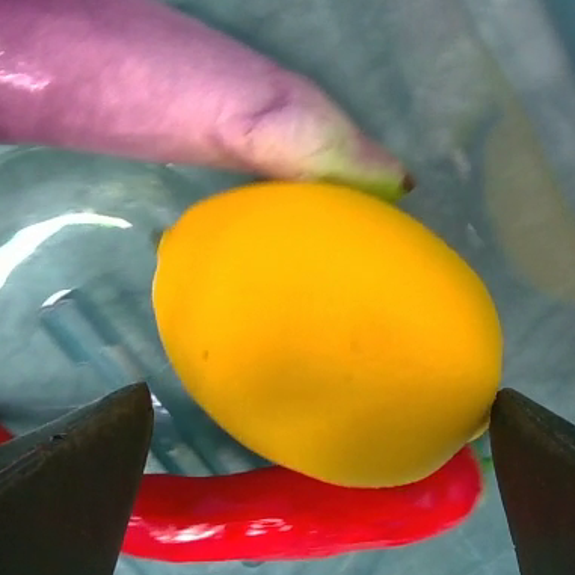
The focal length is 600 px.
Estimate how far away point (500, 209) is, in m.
0.172
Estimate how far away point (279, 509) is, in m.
0.156
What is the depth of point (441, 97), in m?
0.161
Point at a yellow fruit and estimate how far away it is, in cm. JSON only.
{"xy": [334, 335], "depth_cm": 12.5}
